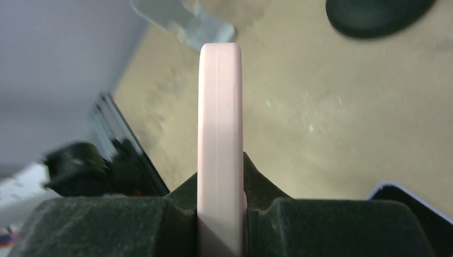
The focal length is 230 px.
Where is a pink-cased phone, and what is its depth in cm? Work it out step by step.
Location: (220, 198)
Edges: (197, 149), (242, 149)
Size in pixels = 242 - 197 = 45 px
True size ≈ 1.2 cm
Depth = focal length * true size / size in pixels = 230 * 1.2 / 45 = 6.1 cm
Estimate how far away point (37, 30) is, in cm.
46.3
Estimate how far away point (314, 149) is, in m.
0.279
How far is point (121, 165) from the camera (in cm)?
43.2
